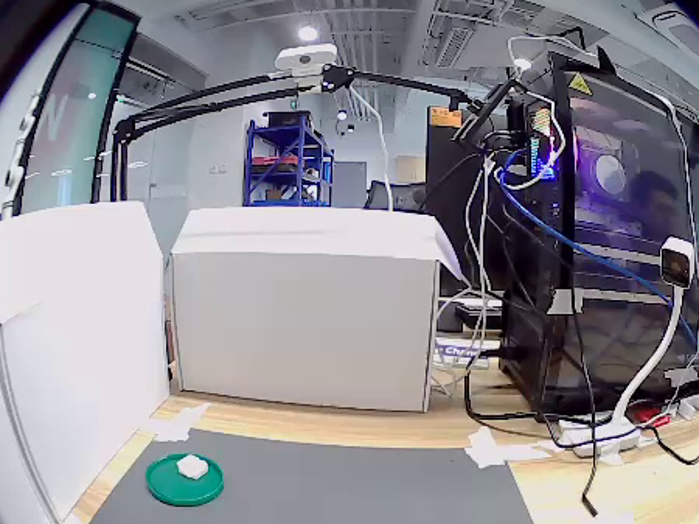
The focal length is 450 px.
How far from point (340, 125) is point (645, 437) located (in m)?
5.285

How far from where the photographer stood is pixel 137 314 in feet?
1.513

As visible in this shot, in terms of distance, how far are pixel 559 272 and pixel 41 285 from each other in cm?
54.2

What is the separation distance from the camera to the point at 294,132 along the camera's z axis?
4319mm

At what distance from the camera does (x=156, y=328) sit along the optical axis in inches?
20.18

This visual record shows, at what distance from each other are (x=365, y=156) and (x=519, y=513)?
17.314ft

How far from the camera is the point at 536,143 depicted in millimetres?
506

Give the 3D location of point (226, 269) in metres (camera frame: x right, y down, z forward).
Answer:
(-0.150, 0.006, 0.518)

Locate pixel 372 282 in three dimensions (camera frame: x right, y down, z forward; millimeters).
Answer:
(26, 23, 506)

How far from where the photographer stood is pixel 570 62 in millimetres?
412

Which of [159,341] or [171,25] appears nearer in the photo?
[159,341]

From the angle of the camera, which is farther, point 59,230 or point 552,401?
point 552,401

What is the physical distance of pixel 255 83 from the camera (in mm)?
550

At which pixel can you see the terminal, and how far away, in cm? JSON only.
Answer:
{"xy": [191, 468], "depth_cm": 36.0}

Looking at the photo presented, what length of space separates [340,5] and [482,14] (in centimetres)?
137.8

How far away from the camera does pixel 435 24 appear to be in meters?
3.825

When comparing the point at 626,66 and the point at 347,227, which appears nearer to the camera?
the point at 347,227

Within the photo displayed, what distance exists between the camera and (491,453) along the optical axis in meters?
0.417
